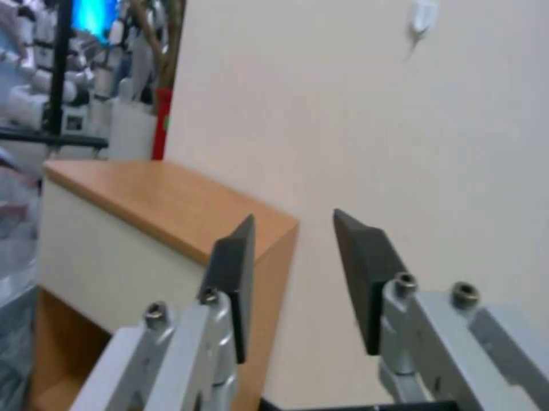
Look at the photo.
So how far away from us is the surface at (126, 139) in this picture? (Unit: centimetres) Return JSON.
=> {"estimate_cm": 110.3}
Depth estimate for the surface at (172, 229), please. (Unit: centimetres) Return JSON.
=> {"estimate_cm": 43.5}
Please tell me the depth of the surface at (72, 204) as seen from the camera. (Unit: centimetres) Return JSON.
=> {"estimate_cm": 47.3}
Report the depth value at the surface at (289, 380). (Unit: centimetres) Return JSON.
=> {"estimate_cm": 81.1}
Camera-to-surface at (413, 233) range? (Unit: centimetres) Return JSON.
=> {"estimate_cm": 67.1}
